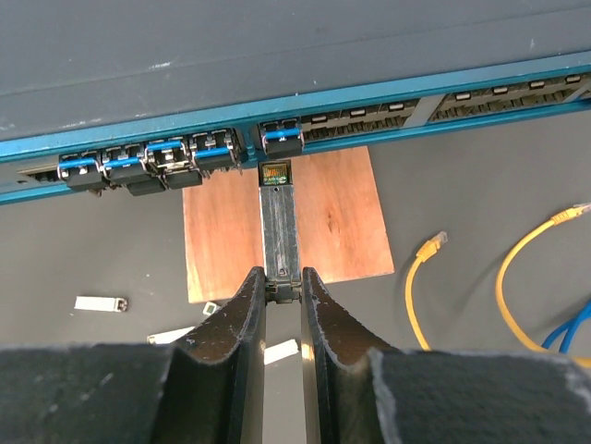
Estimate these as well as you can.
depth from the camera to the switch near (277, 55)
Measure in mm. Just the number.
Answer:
116
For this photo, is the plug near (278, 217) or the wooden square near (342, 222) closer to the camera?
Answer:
plug
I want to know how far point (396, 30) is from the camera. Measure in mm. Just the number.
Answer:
118
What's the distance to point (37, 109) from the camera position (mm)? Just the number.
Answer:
111
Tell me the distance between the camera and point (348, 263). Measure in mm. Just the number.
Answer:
389
